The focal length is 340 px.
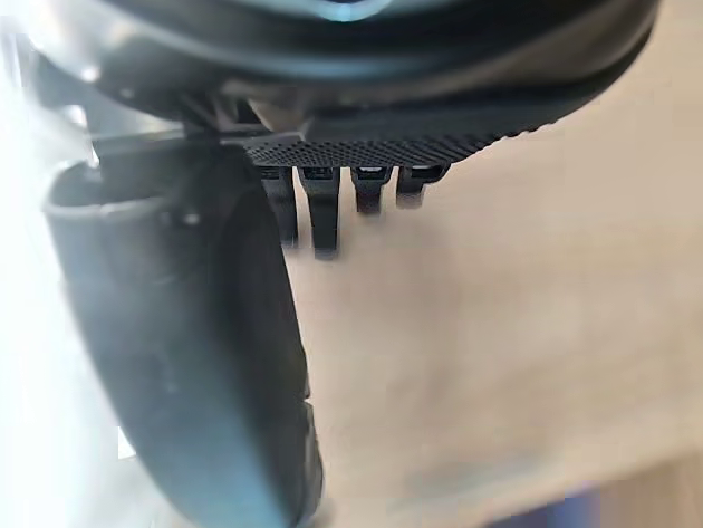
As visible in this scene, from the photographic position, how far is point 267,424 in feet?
0.22

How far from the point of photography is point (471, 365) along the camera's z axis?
0.695 feet

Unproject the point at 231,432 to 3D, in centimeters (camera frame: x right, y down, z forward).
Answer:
(-2.2, 3.2, 6.3)

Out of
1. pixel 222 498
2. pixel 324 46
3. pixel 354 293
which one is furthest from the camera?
pixel 354 293

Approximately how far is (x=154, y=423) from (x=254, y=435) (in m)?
0.02

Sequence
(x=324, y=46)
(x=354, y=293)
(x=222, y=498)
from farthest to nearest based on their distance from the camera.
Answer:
1. (x=354, y=293)
2. (x=222, y=498)
3. (x=324, y=46)

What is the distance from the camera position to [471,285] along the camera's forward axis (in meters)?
0.22

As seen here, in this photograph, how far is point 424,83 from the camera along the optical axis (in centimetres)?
4.8

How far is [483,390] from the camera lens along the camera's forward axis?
8.61 inches

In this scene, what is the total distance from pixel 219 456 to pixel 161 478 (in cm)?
1.5

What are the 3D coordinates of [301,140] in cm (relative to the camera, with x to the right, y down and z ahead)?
(-1.0, -2.4, 6.5)

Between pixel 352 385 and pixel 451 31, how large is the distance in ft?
0.58

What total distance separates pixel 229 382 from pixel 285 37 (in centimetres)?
5.3

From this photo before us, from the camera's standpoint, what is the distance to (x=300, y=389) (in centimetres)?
7.6

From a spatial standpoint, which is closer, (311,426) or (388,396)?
(311,426)

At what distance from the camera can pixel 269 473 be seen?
0.07 meters

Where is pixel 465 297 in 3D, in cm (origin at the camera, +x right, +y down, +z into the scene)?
(7.2, 2.1, 21.2)

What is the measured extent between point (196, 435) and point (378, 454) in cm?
17.8

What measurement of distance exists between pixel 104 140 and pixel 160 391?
1.60 inches

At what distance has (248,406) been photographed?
0.06 meters

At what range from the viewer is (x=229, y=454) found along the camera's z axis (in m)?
0.07

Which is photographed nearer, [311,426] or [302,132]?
[302,132]

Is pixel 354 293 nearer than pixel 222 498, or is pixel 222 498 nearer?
pixel 222 498
